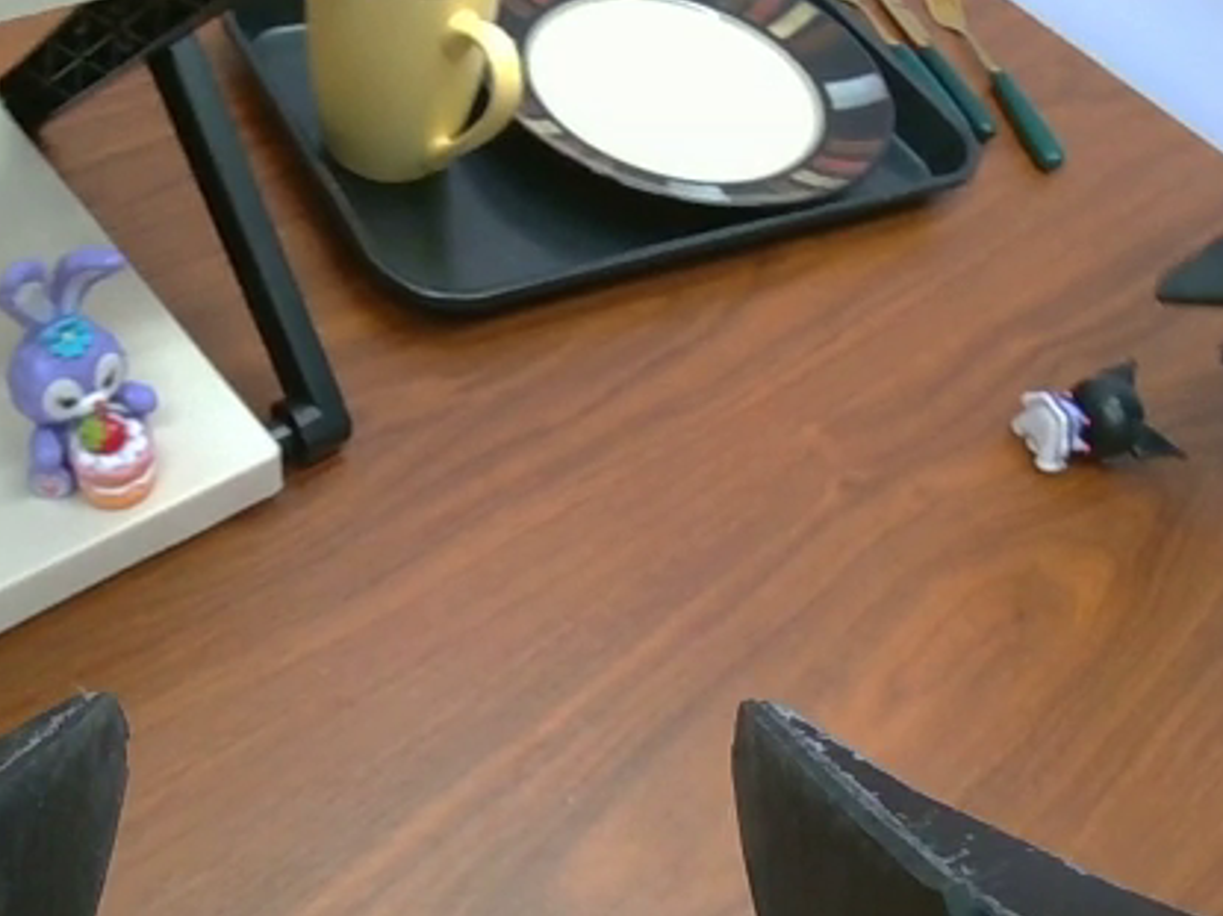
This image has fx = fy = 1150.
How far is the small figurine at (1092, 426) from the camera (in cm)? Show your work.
Physical size ≈ 3.5 cm
Edge pixels: (1080, 383), (1103, 462)
Size in pixels = √((1103 - 1080)² + (462 - 383)²) = 82 px
Distance from the camera = focal length · physical size / size in pixels = 1150 · 3.5 / 82 = 49.1 cm
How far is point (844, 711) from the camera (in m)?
0.413
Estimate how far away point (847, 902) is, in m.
0.103
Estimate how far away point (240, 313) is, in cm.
47.1
